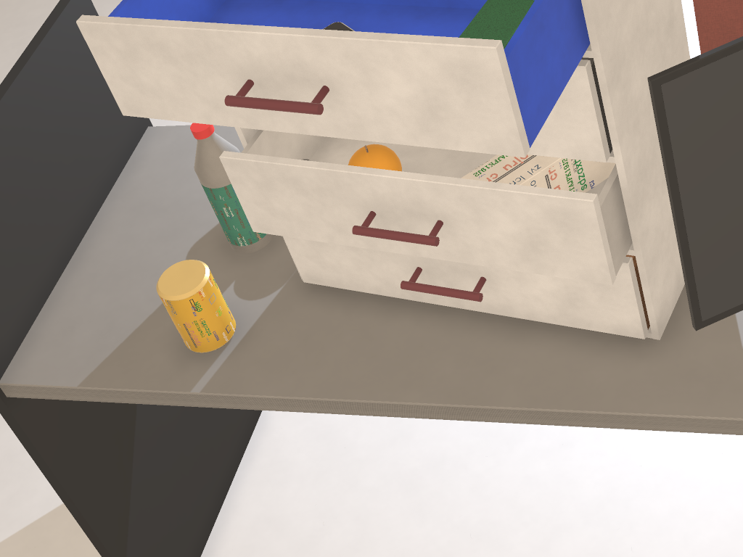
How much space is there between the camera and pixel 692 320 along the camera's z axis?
1583mm

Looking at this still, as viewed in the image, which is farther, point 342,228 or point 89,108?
point 89,108

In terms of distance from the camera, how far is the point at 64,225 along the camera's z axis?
2109 mm

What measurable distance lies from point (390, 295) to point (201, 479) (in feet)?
2.585

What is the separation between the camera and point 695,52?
3.111 m

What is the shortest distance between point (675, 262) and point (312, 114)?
0.559 meters

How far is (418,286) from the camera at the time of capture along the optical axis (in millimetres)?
1754

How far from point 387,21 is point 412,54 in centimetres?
27.0

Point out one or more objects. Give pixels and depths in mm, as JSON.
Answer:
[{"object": "bottle", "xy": [223, 191], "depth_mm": 1937}]

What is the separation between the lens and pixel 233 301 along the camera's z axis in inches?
76.90

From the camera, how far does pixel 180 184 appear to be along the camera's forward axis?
218.1cm

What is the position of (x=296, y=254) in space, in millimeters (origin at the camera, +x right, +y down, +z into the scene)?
(-100, -31, 1884)

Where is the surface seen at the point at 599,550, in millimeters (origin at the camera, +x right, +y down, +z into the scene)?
(367, 437, 2274)

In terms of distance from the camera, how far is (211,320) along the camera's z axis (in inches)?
73.14

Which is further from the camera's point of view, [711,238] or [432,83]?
[711,238]

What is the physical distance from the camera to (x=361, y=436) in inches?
101.88

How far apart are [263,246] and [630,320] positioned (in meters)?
0.583

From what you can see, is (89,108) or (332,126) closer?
(332,126)
